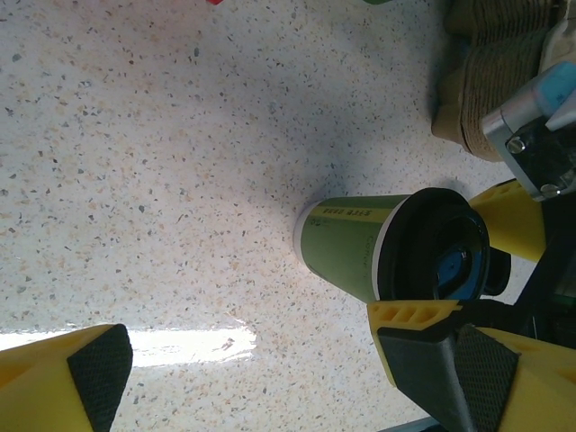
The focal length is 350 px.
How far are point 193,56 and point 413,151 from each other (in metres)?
0.232

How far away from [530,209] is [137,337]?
0.821 ft

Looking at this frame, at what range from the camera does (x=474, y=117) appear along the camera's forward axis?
30.6 centimetres

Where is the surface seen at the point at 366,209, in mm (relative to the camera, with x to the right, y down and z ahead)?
(51, -4, 226)

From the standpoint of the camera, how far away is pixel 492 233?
0.740ft

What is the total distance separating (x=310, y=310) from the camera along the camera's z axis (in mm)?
300

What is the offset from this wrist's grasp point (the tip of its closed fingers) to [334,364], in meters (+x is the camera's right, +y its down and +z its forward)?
(0.042, 0.104, 0.230)

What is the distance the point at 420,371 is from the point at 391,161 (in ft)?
0.755

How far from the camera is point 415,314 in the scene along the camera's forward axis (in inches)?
5.99

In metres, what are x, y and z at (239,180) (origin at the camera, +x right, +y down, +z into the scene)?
(-0.034, -0.025, 0.250)

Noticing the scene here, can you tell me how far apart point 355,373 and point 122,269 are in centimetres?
24.2

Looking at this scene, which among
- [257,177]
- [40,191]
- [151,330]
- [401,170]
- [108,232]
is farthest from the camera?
[401,170]

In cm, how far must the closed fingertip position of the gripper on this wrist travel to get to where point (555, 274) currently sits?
10.4

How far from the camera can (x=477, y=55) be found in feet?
1.015

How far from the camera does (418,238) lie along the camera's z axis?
186 millimetres

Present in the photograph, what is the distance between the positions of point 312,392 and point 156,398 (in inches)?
5.57

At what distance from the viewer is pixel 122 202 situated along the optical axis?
0.208 m

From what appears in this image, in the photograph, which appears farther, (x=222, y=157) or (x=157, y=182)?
(x=222, y=157)

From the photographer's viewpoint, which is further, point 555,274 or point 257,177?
point 257,177

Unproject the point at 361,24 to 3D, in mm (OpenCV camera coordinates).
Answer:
(63, -163, 298)

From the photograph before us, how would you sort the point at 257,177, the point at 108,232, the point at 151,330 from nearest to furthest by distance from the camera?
1. the point at 108,232
2. the point at 151,330
3. the point at 257,177

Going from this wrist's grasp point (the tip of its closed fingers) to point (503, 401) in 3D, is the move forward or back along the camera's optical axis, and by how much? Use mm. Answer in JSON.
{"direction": "back", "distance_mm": 19}

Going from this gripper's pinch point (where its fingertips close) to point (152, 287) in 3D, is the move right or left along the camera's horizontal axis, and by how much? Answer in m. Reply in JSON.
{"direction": "left", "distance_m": 0.088}

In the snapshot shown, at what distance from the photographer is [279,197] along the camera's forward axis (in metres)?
0.270

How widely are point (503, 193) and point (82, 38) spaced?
0.258 meters

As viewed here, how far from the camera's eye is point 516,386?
0.070 meters
